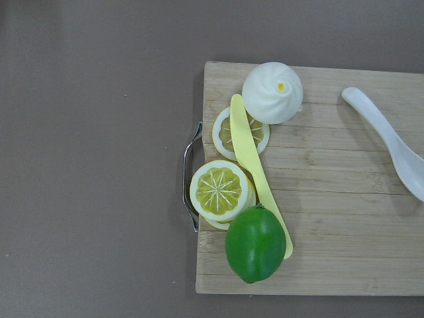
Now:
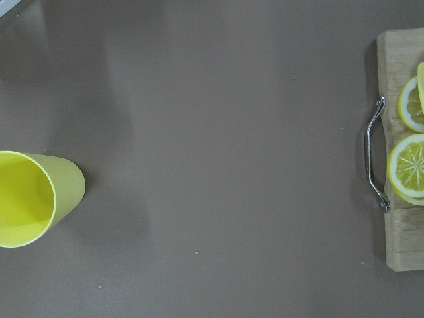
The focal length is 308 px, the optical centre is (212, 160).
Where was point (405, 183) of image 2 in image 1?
[204, 206]
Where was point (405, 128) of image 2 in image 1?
[217, 153]
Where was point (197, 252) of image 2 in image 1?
[6, 255]
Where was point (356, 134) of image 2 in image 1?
[178, 154]
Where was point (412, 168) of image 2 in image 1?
[212, 192]
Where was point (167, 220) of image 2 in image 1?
out of view
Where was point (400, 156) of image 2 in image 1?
[201, 178]
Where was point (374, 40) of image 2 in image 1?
[203, 65]
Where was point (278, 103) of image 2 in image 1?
[105, 116]
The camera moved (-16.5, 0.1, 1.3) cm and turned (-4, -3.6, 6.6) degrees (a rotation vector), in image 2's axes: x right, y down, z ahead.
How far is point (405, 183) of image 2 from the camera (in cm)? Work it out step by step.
Match in image 1: (204, 206)
Lens distortion: small
With the camera's turn undone = (204, 206) rotated by (4, 3.6, -6.6) degrees = (227, 184)
Parallax in x = 227 − 405 = -178 px
Pixels from centre = 227 − 212 = 15 px
Depth = (focal length × move right − pixels from centre × move ahead) / parallax = (308 × (-16.5) − 15 × 1.3) / (-178) = (-5082 − 19.5) / (-178) = -5101.5 / (-178) = 28.7 cm
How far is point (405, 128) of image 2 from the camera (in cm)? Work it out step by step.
Match in image 1: (217, 153)
Lens distortion: small
With the camera's turn undone = (217, 153) rotated by (4, 3.6, -6.6) degrees = (234, 130)
Parallax in x = 234 − 405 = -171 px
Pixels from centre = 234 − 212 = 22 px
Depth = (focal length × move right − pixels from centre × move ahead) / parallax = (308 × (-16.5) − 22 × 1.3) / (-171) = (-5082 − 28.6) / (-171) = -5110.6 / (-171) = 29.9 cm
